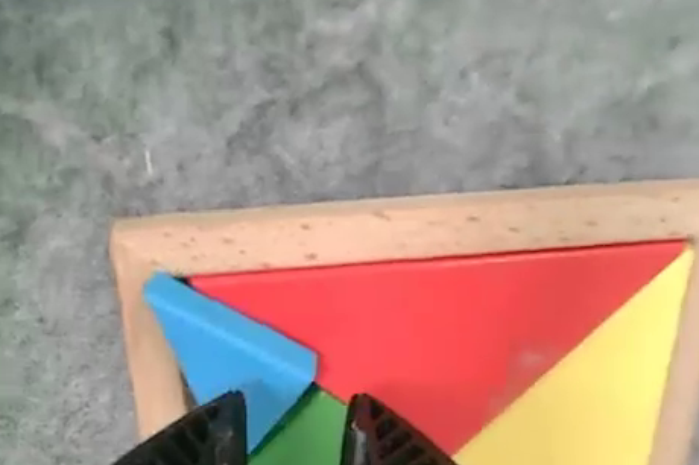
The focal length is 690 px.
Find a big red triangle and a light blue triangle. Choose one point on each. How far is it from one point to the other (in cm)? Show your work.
Big red triangle: pixel (439, 339), depth ≈ 14.5 cm
Light blue triangle: pixel (228, 345), depth ≈ 13.6 cm
Difference across the image ≈ 4.4 cm
Depth difference = 14.5 − 13.6 = 0.9 cm
Total distance = √(difference across the image² + depth difference²) = √(4.4² + 0.9²) = 4.5 cm
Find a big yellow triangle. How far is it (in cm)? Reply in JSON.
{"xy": [576, 462], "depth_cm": 16.1}
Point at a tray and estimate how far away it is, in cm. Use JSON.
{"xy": [409, 224], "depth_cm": 13.5}
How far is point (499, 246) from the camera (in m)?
0.138
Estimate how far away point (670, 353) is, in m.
0.151
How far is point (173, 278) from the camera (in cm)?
13.6
